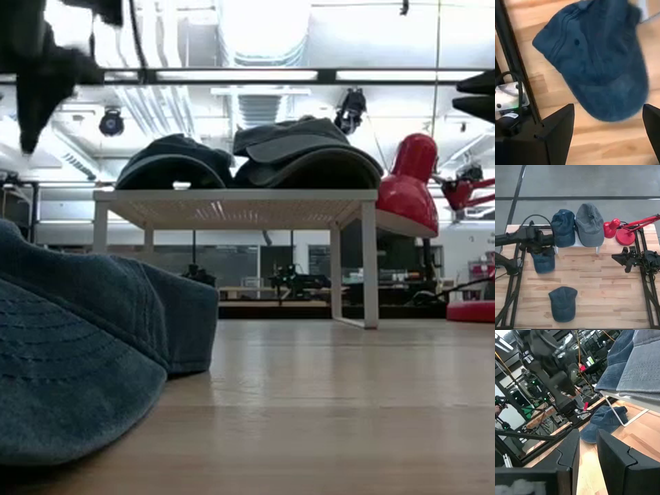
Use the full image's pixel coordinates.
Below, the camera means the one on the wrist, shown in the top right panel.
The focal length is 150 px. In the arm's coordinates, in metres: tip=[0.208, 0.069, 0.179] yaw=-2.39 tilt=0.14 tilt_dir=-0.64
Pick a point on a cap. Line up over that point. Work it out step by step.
Cap: pixel (599, 68)
Going straight down, the gripper lands at: (604, 79)
Offset right in the picture ≈ -0.008 m
Offset up in the picture ≈ 0.017 m
Picture right, in the arm's axes = (cos(yaw), sin(yaw)) = (cos(-2.39), sin(-2.39)) = (-0.731, -0.683)
Picture up, in the arm's axes = (-sin(yaw), cos(yaw)) = (0.683, -0.731)
Move = offset right × picture right + offset up × picture up = -0.008 × (-0.731, -0.683) + 0.017 × (0.683, -0.731) = (0.017, -0.007) m
New position = tip + move = (0.208, 0.069) + (0.017, -0.007) = (0.225, 0.062) m
Distance to move = √(0.017² + (-0.007)²) = 0.018 m
Lined up already (within 0.02 m)? 0.018 < 0.02, so yes
